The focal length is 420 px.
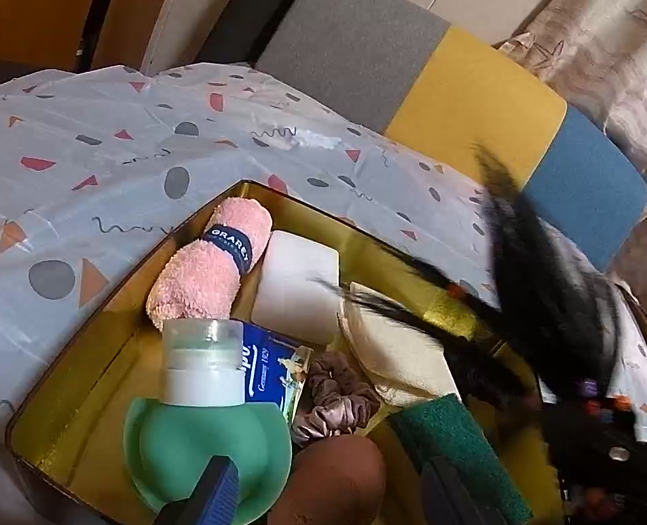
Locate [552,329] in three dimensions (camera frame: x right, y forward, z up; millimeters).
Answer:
(91, 147, -23)

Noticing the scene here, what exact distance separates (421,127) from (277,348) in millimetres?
905

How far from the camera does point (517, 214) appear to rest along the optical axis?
6.11 inches

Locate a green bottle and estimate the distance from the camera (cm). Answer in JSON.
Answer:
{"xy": [203, 436], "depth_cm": 14.4}

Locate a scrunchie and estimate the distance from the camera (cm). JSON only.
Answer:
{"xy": [339, 402], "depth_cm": 20.8}

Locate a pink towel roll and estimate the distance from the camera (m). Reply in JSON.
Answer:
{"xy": [210, 273], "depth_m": 0.234}

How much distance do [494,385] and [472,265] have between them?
298 mm

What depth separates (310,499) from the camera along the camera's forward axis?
0.510ft

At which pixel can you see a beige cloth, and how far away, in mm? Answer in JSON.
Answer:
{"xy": [400, 348], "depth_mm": 274}

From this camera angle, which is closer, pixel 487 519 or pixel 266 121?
pixel 487 519

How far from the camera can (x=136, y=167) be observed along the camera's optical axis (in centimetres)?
35.4

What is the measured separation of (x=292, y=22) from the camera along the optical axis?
37.82 inches

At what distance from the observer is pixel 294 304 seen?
0.270 m

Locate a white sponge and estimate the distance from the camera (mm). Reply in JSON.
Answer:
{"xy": [298, 287], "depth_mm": 285}

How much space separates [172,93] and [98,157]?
24.3 cm

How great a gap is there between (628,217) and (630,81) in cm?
41.2

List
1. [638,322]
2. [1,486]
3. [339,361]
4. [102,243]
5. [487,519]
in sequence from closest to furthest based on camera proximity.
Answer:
[487,519] → [1,486] → [339,361] → [102,243] → [638,322]

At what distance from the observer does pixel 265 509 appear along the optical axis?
0.149 m

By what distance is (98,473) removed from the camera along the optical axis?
0.494 feet

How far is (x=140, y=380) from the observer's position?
200mm

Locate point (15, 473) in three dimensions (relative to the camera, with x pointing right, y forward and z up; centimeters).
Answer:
(-13.9, 13.0, -8.4)

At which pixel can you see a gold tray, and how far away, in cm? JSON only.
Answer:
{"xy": [87, 382], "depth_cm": 17.3}

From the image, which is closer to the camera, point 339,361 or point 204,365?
point 204,365
